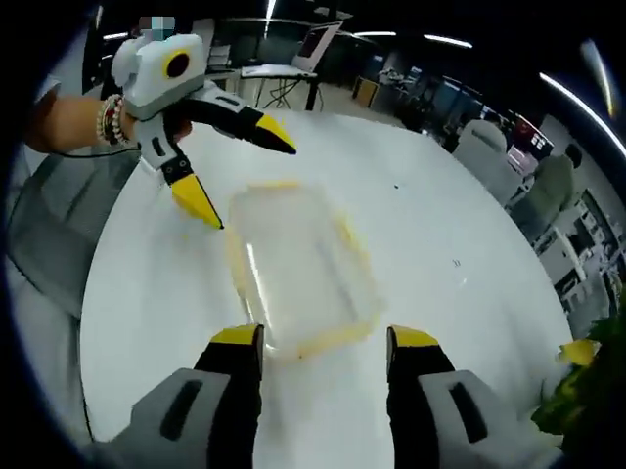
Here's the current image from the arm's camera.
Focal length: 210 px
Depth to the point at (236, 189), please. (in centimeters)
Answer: around 32.0 centimeters
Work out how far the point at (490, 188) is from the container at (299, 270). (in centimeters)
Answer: around 122.4 centimeters
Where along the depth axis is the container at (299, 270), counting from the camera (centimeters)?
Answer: around 25.0 centimeters
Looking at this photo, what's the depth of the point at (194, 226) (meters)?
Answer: around 0.255 meters
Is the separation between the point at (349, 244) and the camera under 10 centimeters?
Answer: no
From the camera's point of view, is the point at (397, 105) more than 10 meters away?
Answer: no
